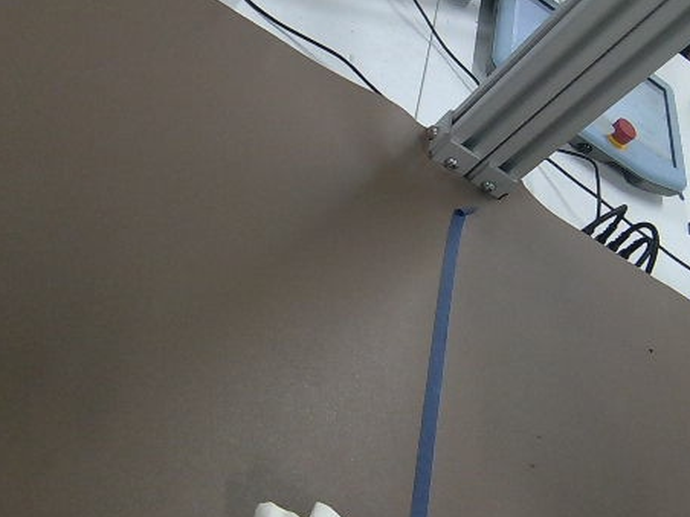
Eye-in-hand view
**i need the depth for the aluminium post seen at [583, 38]
(Unit: mm)**
411 mm

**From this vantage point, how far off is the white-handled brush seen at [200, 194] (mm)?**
no white-handled brush in view

